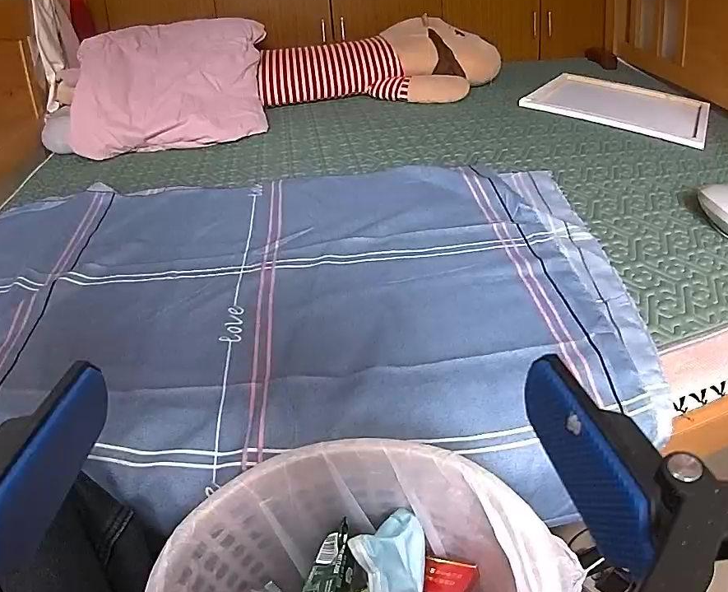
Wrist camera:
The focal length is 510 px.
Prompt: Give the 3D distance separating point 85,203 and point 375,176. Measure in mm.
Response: Roughly 549 millimetres.

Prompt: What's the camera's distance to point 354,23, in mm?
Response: Roughly 1510 millimetres.

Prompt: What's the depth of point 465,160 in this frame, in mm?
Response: Roughly 948 millimetres.

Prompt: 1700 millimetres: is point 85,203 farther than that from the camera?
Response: No.

